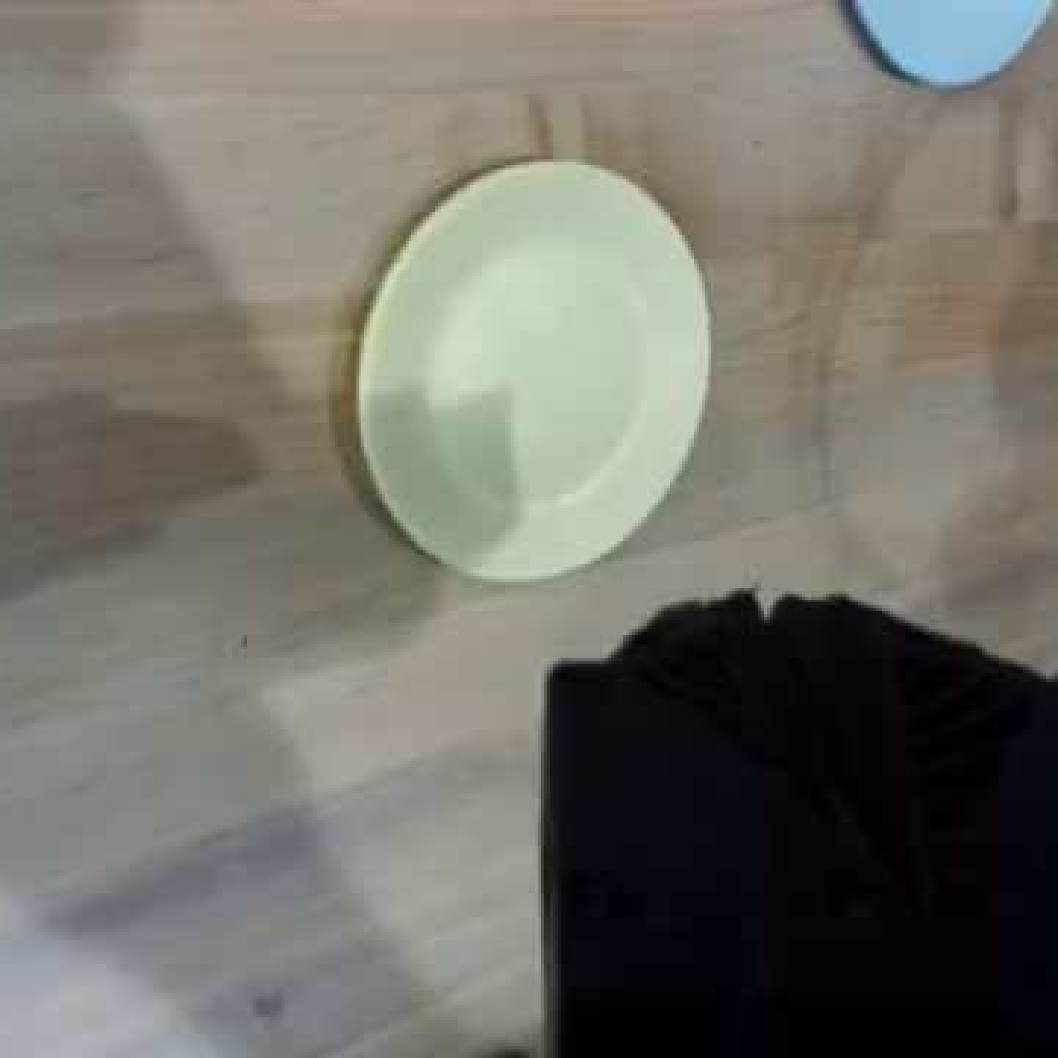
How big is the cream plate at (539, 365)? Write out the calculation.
Real size ≈ 11.6 cm
Edge pixels: (531, 160), (531, 580)
Size in pixels = 580 − 160 = 420 px
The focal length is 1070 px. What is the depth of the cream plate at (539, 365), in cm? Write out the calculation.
Depth = focal length × real size ÷ size in pixels = 1070 × 11.6 ÷ 420 = 29.6 cm
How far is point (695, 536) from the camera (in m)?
0.355
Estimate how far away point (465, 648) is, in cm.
31.6
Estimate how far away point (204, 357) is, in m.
0.251
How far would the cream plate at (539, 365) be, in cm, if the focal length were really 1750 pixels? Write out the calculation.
Depth = focal length × real size ÷ size in pixels = 1750 × 11.6 ÷ 420 = 48.3 cm
